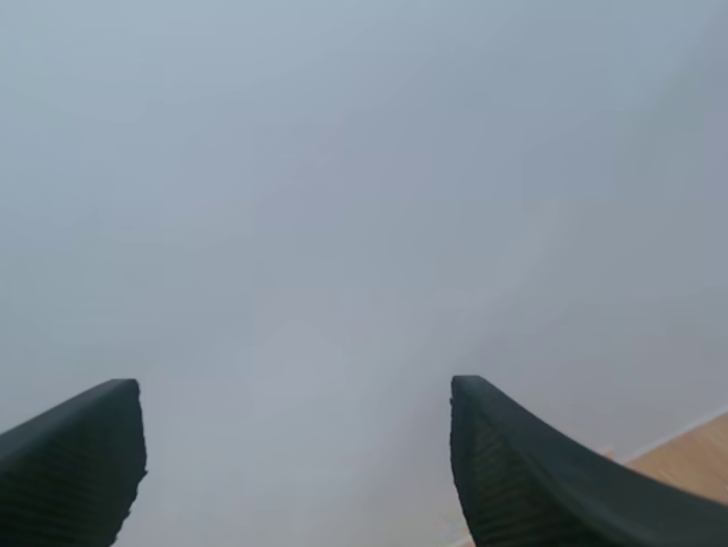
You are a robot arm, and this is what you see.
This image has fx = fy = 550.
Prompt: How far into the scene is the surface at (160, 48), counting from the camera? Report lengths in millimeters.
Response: 233 millimeters

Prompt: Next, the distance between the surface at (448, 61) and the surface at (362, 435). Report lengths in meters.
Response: 0.246 meters

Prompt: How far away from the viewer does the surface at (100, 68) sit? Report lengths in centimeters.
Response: 22.9 centimeters

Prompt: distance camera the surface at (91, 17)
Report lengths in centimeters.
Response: 21.9 centimeters

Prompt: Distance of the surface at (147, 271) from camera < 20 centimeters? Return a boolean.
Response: False

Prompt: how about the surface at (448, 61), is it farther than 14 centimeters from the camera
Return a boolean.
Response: True

